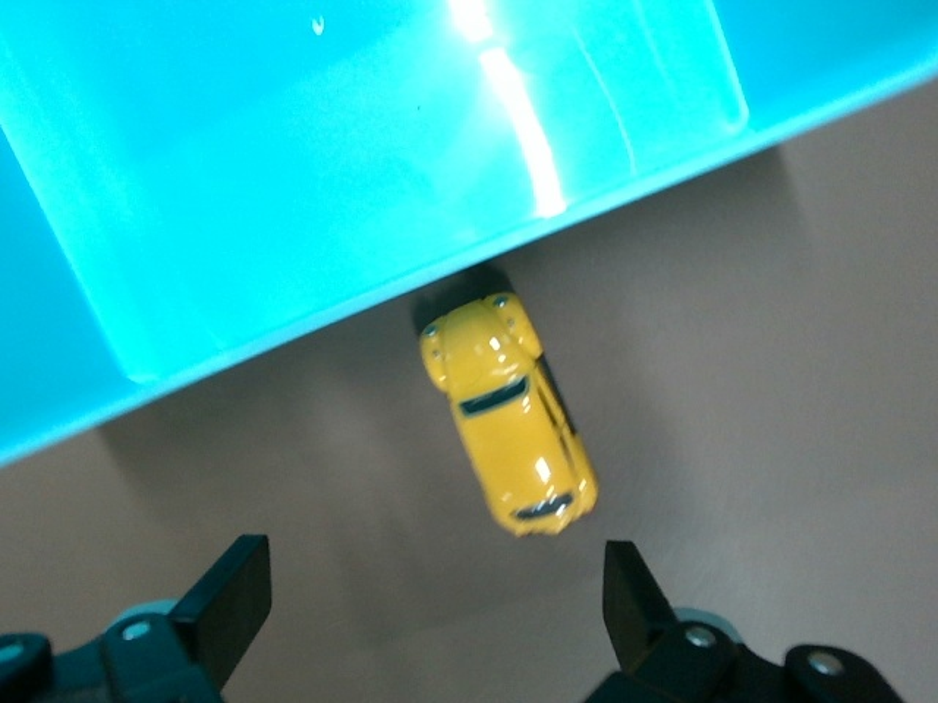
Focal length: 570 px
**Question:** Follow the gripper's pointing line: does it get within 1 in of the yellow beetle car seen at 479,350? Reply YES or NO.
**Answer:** NO

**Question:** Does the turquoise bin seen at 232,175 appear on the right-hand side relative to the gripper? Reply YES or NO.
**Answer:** NO

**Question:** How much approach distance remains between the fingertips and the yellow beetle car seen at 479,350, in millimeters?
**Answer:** 72 mm

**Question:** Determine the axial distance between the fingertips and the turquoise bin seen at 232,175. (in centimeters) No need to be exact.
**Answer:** 10 cm

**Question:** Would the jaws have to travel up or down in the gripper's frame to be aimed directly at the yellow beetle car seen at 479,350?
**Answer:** up

